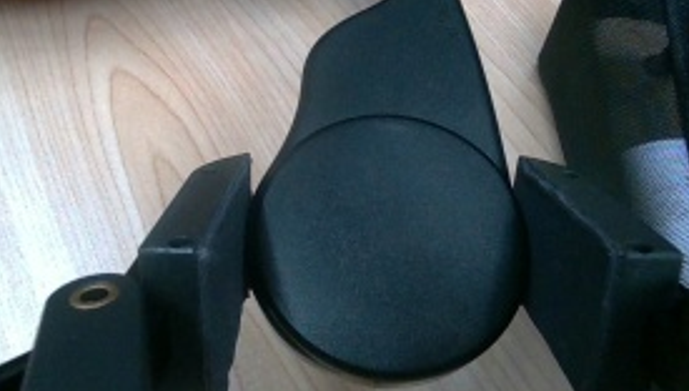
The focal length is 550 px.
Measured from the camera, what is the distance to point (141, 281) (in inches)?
2.80

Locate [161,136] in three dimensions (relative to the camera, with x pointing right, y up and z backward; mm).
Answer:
(-60, 20, -177)

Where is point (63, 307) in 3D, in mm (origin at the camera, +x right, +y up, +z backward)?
(-34, -14, -65)

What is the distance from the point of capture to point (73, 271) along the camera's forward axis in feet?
0.507

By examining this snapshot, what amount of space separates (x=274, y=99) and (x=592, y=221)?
13.1 centimetres

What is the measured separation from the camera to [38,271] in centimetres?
15.3

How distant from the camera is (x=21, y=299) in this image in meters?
0.150

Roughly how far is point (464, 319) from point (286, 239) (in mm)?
32

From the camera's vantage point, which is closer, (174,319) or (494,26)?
(174,319)

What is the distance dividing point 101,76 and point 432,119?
0.134 meters

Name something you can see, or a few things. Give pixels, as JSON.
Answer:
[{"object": "black zippered mesh pouch", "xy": [675, 63]}]

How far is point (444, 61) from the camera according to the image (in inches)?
4.37

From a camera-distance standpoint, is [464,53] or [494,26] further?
[494,26]

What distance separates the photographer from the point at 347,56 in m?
0.111

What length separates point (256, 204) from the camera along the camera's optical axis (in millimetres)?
95

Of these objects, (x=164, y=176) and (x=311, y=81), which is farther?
(x=164, y=176)

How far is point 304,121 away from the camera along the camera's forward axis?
0.101m
